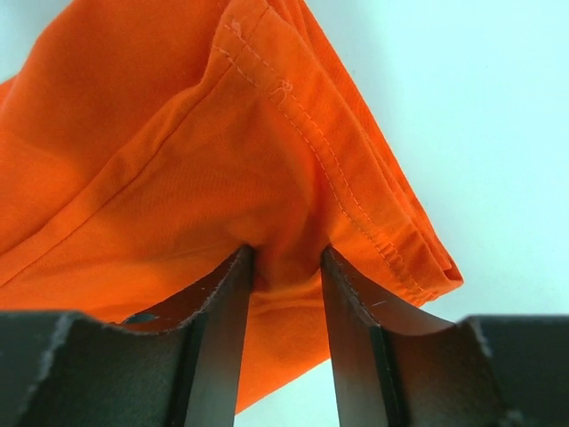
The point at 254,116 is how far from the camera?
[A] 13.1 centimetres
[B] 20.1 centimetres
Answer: A
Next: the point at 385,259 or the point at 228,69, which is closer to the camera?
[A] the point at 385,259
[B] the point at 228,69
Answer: B
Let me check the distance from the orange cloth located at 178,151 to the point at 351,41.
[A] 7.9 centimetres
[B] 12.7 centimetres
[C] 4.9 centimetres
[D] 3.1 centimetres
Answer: A
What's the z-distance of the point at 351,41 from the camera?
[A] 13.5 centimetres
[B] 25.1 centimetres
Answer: A
